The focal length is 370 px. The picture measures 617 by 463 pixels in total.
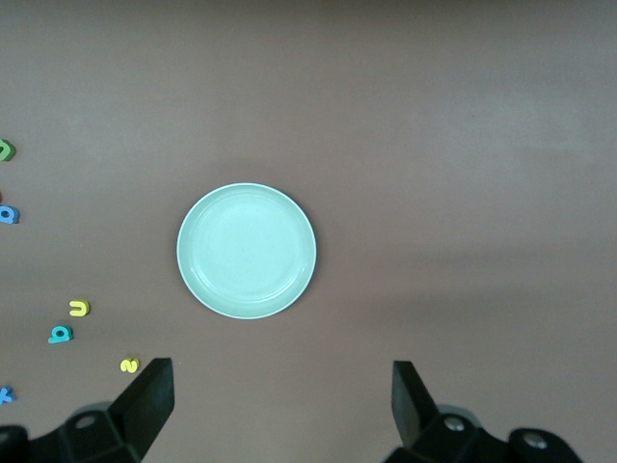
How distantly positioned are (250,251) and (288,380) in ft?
0.709

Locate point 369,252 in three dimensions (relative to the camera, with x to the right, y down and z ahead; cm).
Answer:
(8.9, 2.9, 56.6)

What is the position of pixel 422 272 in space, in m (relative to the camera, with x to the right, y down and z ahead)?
(0.172, 0.061, 0.573)

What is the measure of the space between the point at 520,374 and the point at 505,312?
0.110m

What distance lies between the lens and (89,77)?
1.689ft

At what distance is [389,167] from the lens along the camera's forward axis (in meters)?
0.550

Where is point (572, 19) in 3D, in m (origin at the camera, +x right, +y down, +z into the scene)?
(0.376, -0.307, 0.533)

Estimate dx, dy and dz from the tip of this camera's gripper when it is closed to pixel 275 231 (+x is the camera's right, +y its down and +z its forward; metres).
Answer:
(-0.042, -0.063, 0.388)

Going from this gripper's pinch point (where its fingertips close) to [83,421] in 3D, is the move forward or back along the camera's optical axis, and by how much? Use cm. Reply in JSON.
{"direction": "back", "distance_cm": 6.1}

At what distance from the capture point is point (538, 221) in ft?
1.870

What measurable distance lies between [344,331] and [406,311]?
0.101 m

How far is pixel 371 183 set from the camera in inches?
21.74

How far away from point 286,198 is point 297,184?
3.5cm

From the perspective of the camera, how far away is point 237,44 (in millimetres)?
518

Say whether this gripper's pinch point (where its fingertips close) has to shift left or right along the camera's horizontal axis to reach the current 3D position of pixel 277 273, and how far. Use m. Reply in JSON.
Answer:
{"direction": "left", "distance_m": 0.040}

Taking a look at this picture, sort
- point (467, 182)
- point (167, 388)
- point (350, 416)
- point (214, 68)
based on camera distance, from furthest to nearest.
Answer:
point (350, 416), point (467, 182), point (214, 68), point (167, 388)

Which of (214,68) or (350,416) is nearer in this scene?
(214,68)

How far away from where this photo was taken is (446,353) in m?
0.591

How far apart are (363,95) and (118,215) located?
39.8 centimetres

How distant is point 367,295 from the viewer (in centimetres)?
57.4

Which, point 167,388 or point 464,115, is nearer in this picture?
point 167,388

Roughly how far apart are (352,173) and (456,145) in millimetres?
160

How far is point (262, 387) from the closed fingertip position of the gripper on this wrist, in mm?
468

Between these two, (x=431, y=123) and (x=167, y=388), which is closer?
(x=167, y=388)

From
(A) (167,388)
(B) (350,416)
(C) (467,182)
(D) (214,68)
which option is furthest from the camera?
(B) (350,416)

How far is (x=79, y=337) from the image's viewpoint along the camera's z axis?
1.859 feet

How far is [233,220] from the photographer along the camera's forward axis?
547 mm
